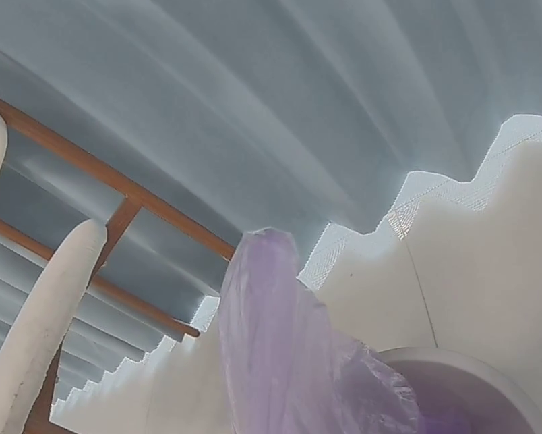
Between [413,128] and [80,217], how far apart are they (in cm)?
67.1

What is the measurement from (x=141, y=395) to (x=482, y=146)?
3.511 feet

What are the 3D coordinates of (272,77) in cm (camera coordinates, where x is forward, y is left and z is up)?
(50.6, -0.3, 20.0)

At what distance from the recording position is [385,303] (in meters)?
0.581

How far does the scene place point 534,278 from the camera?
0.429 m

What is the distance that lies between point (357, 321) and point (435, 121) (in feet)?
1.170

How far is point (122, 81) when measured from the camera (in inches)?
20.52

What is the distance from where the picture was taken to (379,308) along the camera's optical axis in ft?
1.907

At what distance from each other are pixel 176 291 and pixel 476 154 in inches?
28.76

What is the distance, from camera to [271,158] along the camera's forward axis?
646mm

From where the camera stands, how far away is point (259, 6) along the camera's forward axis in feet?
1.582

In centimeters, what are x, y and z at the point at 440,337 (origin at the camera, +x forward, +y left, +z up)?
(46.9, -25.6, -16.8)

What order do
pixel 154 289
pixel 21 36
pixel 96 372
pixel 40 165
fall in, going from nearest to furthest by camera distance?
1. pixel 21 36
2. pixel 40 165
3. pixel 154 289
4. pixel 96 372

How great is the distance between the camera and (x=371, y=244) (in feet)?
2.300

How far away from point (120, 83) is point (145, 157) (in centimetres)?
12.6

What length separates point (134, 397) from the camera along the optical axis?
0.945m

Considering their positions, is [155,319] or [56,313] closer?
[56,313]

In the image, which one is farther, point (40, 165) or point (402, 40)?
point (40, 165)

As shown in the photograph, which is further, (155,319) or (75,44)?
(155,319)

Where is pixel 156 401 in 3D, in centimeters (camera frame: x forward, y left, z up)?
(85.1, 32.7, -50.5)

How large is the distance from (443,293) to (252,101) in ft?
1.339

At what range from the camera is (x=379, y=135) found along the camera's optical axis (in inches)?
24.77

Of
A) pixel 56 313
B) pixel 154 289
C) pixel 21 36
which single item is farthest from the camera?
pixel 154 289
